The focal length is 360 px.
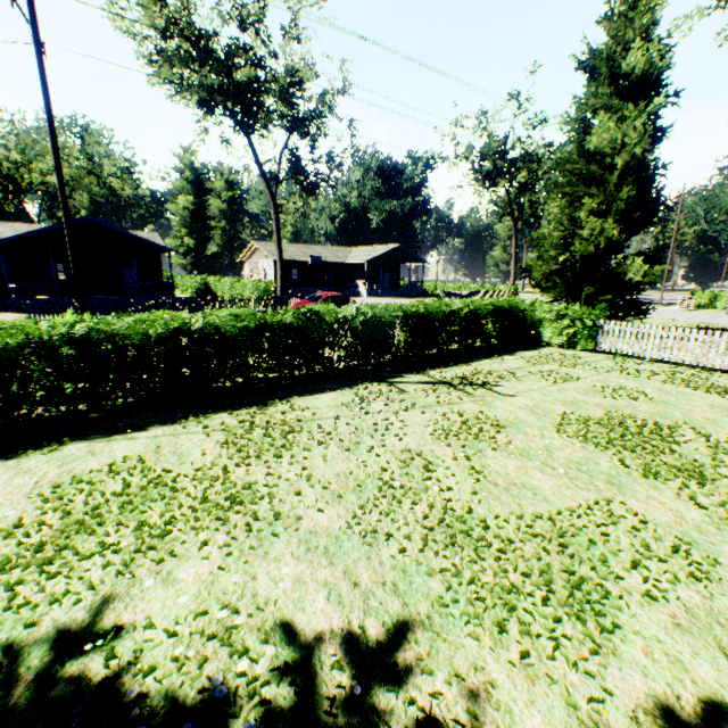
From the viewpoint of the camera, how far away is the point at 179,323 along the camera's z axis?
868 cm

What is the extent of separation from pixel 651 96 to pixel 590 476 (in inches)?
867

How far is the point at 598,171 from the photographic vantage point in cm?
1820

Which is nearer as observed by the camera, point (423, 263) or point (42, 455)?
point (42, 455)

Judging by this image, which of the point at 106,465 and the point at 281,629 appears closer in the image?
the point at 281,629

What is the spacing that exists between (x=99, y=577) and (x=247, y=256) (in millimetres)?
51146

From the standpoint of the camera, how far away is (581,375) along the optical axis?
11648mm

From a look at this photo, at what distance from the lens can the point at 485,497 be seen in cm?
521

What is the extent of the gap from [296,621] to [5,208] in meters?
109

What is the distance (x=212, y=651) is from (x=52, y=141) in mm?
12594

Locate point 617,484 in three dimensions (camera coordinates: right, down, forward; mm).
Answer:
(3898, 1848, 5605)

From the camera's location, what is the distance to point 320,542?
4.30 m

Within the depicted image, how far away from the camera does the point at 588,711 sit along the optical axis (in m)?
2.67

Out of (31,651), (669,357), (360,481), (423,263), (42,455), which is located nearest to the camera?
(31,651)

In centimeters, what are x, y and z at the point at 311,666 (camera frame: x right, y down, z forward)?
(-43, 245, 295)

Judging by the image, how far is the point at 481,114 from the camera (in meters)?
37.6

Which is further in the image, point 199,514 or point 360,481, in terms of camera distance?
point 360,481

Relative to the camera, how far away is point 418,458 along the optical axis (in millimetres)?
6270

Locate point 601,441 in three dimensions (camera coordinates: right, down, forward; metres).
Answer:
(4.50, 1.48, 6.91)

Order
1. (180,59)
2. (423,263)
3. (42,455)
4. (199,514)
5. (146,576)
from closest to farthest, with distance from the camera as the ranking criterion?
(146,576)
(199,514)
(42,455)
(180,59)
(423,263)

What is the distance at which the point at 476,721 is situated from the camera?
8.52ft

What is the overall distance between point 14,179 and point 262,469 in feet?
257

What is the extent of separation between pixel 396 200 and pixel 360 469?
2541 inches
